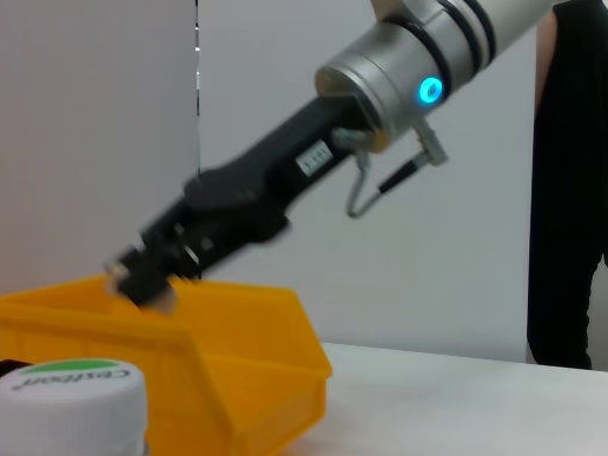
Operator: Could you work out the distance between the spot at pixel (156, 336) and the bottle cap at (64, 411), in cm? Leave out the unit.
Robot: 31.9
Operator: From this vantage point, how far off is the bottle cap at (64, 411), in cm? Leave out the unit.
Robot: 14.6
Operator: I want to know how far the spot at pixel (318, 24) is from the camera. I need it in cm. Leave out the unit.
Robot: 85.2
Operator: distance from camera to the spot at pixel (268, 301), in cm? Leave out the unit.
Robot: 57.5
Operator: how far away is the spot at pixel (231, 28) from the camera in this shot
I need it in cm. Leave out the unit.
Robot: 88.3
Operator: Say which is more distant from the camera: the spot at pixel (236, 355) or the spot at pixel (206, 118).
Robot: spot at pixel (206, 118)
Operator: Can you tell how far the spot at pixel (156, 336) is from the camera, in cm? Leave out the unit.
Robot: 46.0
Operator: How far is the spot at pixel (500, 445) from where the picture was taken, in cm? Leave out the unit.
Robot: 57.4
